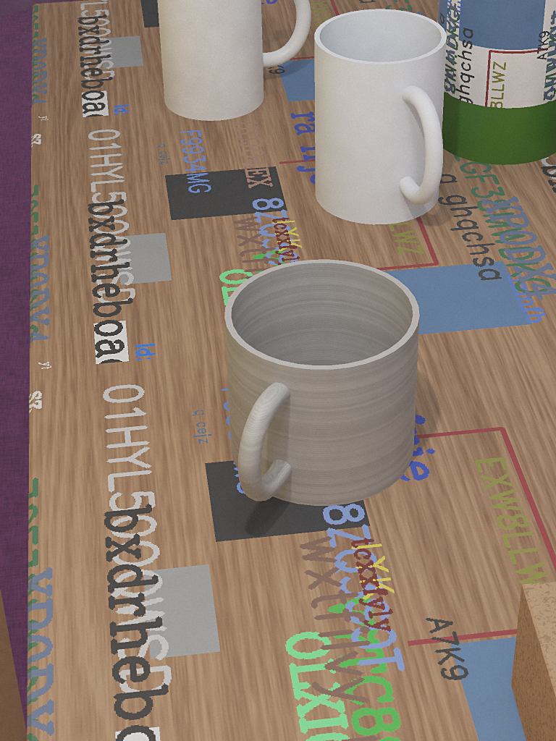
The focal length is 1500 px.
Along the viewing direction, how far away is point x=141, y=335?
81.3 centimeters

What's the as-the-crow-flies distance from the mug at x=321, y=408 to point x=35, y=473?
15.1 centimeters

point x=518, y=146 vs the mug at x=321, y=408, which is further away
point x=518, y=146

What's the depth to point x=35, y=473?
72.2 centimeters

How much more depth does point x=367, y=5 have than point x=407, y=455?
45.1 centimeters

